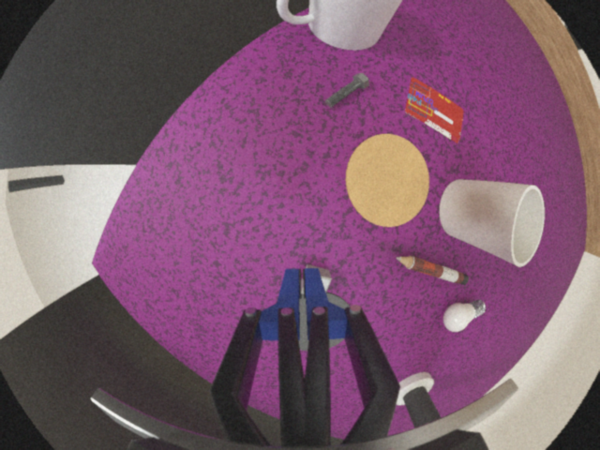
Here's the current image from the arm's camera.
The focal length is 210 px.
Measure the bulb seen at 462,314 to the card seen at 434,110, straight line.
approximately 268 mm
If you stretched a string from the mug seen at 495,217 straight to the bolt seen at 353,85, how long would it be?
approximately 182 mm
Find the depth of pixel 406,239.
approximately 216 mm
How far from the camera would you say the coaster seen at 387,180 is?
approximately 199 mm
